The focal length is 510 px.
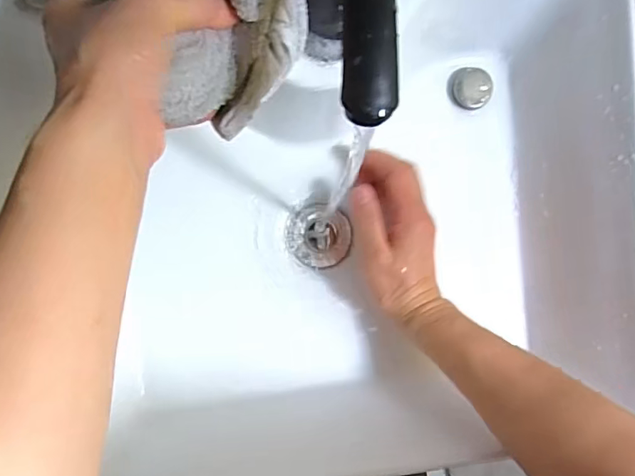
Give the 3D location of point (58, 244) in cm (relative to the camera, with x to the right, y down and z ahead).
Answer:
(-10.3, 0.3, 20.0)

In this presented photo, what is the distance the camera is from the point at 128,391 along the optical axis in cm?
42.0

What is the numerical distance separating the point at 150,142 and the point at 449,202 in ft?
1.157

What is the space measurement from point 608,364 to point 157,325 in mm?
379

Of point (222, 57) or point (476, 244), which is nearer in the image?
point (222, 57)

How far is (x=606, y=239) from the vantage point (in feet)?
1.354

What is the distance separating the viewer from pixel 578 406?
0.316 metres

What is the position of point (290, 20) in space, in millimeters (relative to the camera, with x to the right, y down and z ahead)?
(-16, -124, 317)

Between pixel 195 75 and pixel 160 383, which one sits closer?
pixel 195 75

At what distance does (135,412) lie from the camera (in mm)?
421

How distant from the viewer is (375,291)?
1.369 feet

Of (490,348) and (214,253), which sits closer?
(490,348)

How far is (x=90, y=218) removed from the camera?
0.214 m

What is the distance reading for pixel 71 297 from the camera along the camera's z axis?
19.6 cm

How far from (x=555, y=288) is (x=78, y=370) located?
397 mm

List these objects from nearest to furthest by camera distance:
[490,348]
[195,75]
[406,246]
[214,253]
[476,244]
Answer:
1. [195,75]
2. [490,348]
3. [406,246]
4. [214,253]
5. [476,244]

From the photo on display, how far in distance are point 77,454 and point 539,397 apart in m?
0.283

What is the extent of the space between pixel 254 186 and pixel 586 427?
31.9 centimetres

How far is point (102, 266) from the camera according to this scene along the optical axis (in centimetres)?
21.3

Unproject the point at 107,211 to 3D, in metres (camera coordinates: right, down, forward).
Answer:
(-0.091, -0.011, 0.221)

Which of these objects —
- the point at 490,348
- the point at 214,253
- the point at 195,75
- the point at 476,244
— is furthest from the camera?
the point at 476,244

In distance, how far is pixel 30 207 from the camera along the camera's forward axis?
201 mm

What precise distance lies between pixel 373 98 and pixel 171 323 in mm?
289
